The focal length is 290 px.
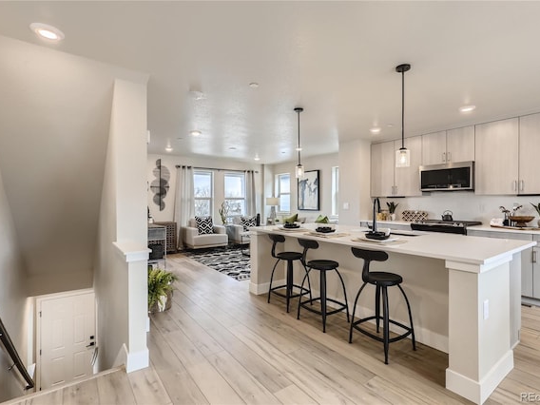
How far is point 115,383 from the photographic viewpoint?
2.14m

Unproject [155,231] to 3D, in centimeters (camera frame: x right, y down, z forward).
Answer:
(-167, 42, 424)

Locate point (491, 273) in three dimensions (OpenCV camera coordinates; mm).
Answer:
(1580, 502, 1994)

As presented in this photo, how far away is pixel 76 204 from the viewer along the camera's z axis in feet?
12.7

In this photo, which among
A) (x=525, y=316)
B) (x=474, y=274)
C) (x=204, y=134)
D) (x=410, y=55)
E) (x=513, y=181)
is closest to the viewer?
(x=474, y=274)

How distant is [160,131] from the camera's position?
16.5 feet

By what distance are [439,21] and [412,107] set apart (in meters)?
1.90

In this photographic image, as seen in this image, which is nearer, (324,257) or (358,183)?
(324,257)

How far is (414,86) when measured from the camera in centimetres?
297

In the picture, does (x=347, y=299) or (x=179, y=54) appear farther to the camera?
(x=347, y=299)

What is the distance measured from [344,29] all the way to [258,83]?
1.12 meters

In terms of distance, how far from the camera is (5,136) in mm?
2859

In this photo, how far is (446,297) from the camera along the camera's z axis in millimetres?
2438

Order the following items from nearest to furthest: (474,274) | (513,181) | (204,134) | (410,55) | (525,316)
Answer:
1. (474,274)
2. (410,55)
3. (525,316)
4. (513,181)
5. (204,134)

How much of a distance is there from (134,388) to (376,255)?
2.11 meters

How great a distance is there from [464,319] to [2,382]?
3.91 meters

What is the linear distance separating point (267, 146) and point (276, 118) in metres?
2.20

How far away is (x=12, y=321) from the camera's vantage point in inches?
137

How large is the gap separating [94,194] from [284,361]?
10.5 ft

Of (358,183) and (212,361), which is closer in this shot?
(212,361)

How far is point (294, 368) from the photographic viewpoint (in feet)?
7.41

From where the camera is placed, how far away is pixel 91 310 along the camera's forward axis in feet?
15.4

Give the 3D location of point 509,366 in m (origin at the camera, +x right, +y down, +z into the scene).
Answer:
(1.87, 1.28, 2.18)
